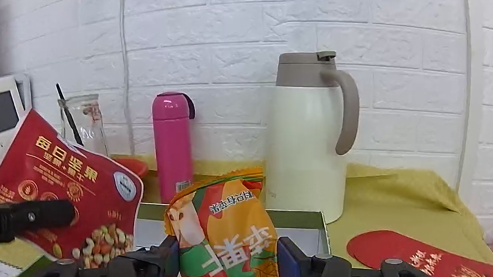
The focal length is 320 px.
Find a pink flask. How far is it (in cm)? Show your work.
Pixel: (172, 108)
Endpoints: (154, 147), (190, 147)
Size in the image = 190 - 154 = 36 px
Actual size ≈ 6.3 cm
Distance = focal length * actual size / size in the image = 320 * 6.3 / 36 = 56.0 cm
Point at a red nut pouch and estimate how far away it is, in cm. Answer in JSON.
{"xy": [41, 165], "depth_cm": 20.4}
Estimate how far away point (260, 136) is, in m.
0.587
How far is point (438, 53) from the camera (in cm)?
46.3
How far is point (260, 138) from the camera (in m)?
0.588
